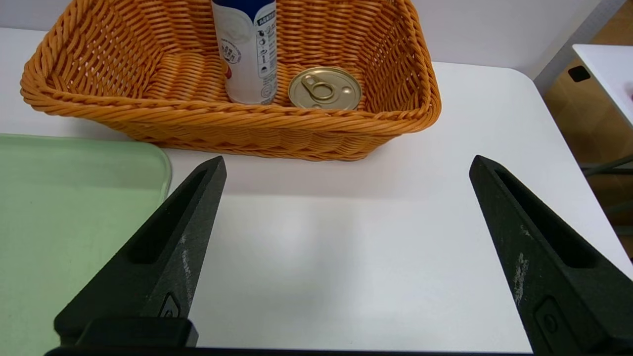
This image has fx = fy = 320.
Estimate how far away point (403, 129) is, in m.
0.228
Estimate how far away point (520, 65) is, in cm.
43.0
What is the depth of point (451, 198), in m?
0.312
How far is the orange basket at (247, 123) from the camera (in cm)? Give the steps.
Physical span ≈ 29.8 cm
Edge pixels: (21, 80), (436, 80)
Span in the image = 436 − 21 = 415 px
Depth = focal length × physical span ÷ span in the image = 320 × 29.8 ÷ 415 = 23.0 cm
